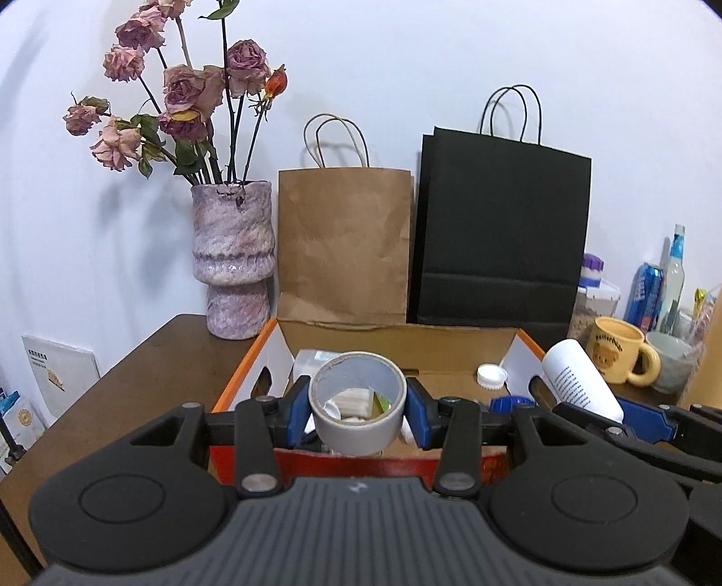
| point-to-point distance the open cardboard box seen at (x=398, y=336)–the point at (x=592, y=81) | 61 centimetres |
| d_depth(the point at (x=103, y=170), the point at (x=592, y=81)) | 10 centimetres |
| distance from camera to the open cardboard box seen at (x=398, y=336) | 43 centimetres |
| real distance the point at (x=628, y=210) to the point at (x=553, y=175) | 29 centimetres |
